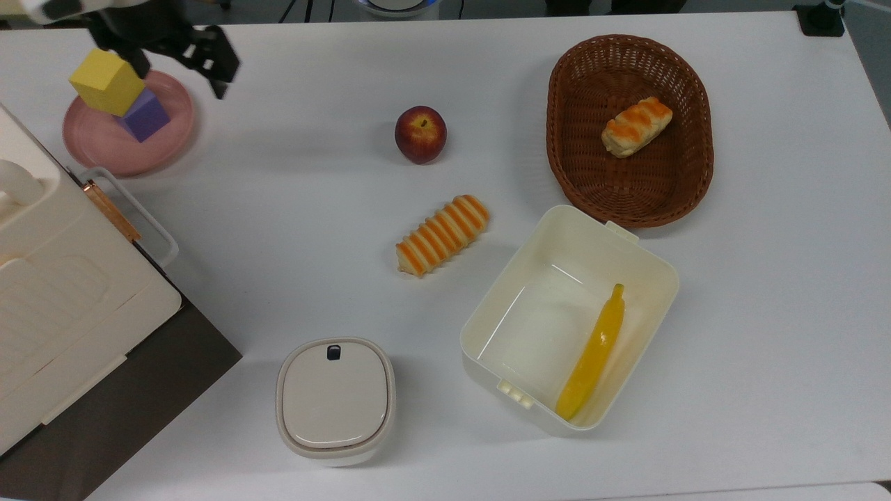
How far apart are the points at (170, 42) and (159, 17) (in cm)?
5.2
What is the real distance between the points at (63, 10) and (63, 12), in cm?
0.1
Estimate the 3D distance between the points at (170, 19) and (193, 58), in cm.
6.7
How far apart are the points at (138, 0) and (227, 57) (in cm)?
11.4
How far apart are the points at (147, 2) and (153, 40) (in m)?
0.04
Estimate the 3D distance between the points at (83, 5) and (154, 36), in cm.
7.1
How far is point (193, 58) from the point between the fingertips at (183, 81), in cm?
7.3
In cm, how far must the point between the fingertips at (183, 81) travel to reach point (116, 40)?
7.7
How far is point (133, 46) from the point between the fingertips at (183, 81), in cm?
7.9
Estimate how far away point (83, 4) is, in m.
0.52
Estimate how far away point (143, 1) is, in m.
0.55
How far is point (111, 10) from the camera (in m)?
0.55
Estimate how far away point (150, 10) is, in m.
0.56
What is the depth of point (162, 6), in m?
0.56
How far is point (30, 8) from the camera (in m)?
0.50
